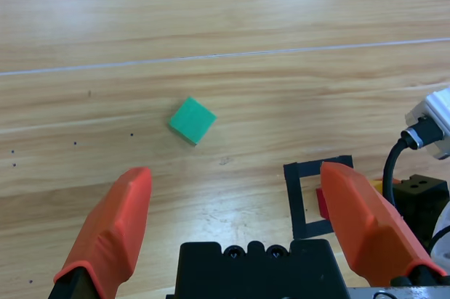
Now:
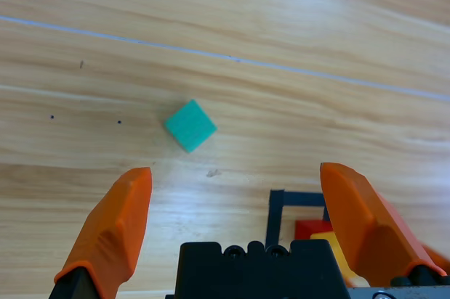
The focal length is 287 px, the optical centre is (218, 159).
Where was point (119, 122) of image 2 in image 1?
[132, 134]
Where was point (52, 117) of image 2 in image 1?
[75, 143]
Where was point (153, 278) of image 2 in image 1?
hidden
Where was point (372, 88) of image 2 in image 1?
[356, 49]
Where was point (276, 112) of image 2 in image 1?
[270, 93]
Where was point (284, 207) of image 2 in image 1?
[301, 178]
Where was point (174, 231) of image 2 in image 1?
[203, 222]
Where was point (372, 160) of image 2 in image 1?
[376, 115]
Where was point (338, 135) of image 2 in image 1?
[335, 100]
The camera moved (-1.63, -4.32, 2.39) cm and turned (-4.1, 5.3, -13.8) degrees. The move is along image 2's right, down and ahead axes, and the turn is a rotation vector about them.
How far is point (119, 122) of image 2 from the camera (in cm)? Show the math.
Match in image 1: (132, 134)
Lens distortion: small
Without the rotation = (132, 134) rotated by (4.1, -5.3, 13.8) degrees = (113, 88)
Disparity in y = 88 − 122 = -34 px
Pixels from centre = 88 − 159 = -71 px
Depth = (focal length × move down − pixels from centre × move ahead) / disparity = (287 × (-4.32) − (-71) × 2.39) / (-34) = (-1239.84 − (-169.69)) / (-34) = -1070.15 / (-34) = 31.5 cm
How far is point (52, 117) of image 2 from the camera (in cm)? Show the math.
Match in image 1: (75, 143)
Lens distortion: small
Without the rotation = (75, 143) rotated by (4.1, -5.3, 13.8) degrees = (50, 82)
Disparity in y = 82 − 117 = -35 px
Pixels from centre = 82 − 159 = -77 px
Depth = (focal length × move down − pixels from centre × move ahead) / disparity = (287 × (-4.32) − (-77) × 2.39) / (-35) = (-1239.84 − (-184.03)) / (-35) = -1055.81 / (-35) = 30.2 cm
